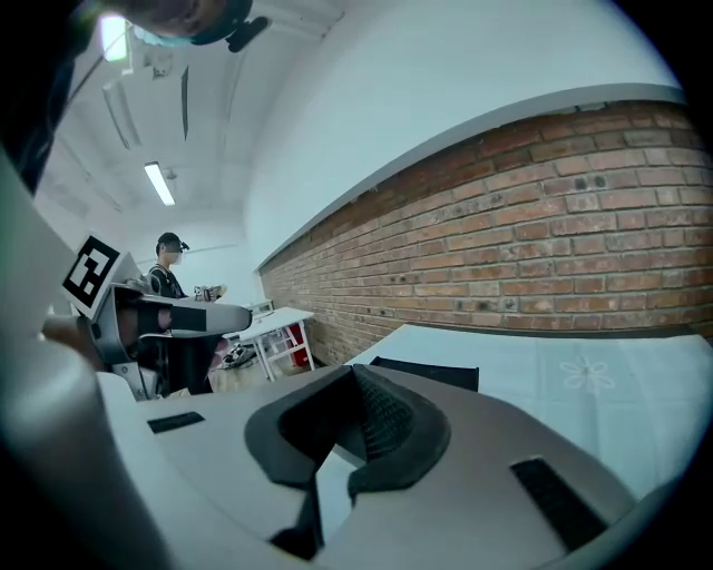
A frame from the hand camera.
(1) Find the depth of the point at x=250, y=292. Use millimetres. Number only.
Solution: 3337
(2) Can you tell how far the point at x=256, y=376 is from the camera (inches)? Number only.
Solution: 67.2
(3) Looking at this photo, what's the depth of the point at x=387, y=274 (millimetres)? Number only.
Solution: 825
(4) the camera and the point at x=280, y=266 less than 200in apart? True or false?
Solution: true
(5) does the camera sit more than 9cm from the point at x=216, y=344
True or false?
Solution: true
